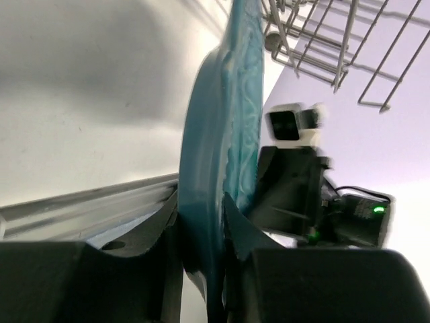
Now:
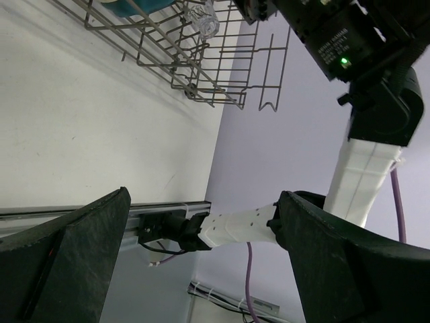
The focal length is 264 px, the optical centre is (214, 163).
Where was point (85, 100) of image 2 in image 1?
[156, 50]
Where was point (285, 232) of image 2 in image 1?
on the gripper
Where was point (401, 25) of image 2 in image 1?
moved
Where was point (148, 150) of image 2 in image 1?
hidden
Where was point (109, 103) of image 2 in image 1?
[181, 55]
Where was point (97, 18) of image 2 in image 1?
out of view
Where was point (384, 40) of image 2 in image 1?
moved
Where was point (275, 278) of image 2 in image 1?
hidden
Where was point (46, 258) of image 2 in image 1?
on the gripper
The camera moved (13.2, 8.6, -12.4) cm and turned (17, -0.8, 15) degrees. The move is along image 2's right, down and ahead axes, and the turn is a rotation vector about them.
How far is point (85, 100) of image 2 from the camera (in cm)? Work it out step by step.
Same point in image 1: (156, 50)
Lens distortion: small
With the camera's turn undone = (156, 50) rotated by (-17, 0.8, -15) degrees = (148, 150)
Disparity in x = 148 - 85 = 63 px
Pixels from centre = 148 - 214 = -66 px
Depth = (focal length * move right - pixels from centre * move ahead) / disparity = (264 * 13.2 - (-66) * (-12.4)) / 63 = (3484.8 - 818.4) / 63 = 2666.4 / 63 = 42.3 cm
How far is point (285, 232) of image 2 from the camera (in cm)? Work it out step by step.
Same point in image 1: it moves with the camera, so can't triangulate
Depth by eye ≈ 13.6 cm
